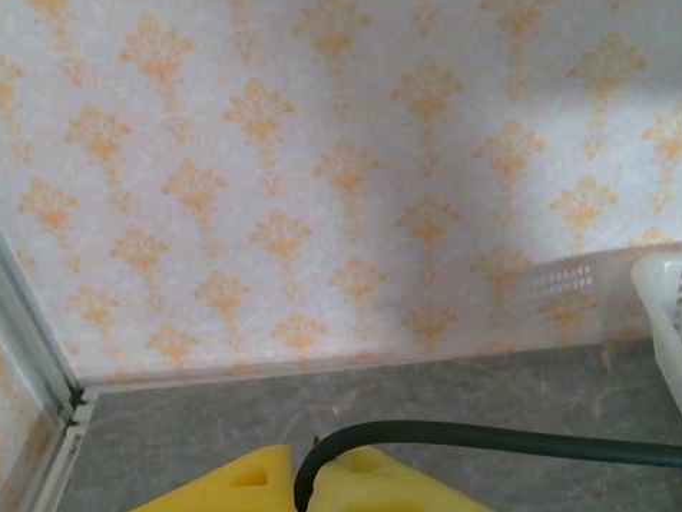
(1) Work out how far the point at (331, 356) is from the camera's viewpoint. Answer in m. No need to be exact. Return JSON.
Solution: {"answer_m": 0.63}
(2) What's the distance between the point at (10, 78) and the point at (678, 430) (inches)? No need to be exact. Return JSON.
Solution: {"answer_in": 26}
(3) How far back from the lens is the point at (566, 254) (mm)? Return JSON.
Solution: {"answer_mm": 570}
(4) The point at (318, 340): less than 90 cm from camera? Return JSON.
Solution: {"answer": true}
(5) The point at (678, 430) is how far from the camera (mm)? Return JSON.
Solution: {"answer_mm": 513}
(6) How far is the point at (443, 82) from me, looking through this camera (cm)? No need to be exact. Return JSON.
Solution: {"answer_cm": 47}
